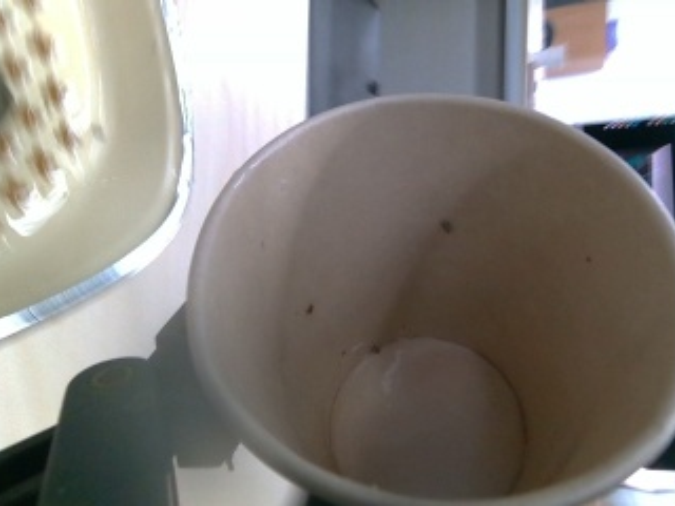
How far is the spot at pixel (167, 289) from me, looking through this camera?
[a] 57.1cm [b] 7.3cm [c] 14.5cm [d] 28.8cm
d
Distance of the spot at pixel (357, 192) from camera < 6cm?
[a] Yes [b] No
b
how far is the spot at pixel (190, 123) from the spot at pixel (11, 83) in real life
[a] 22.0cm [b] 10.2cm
b
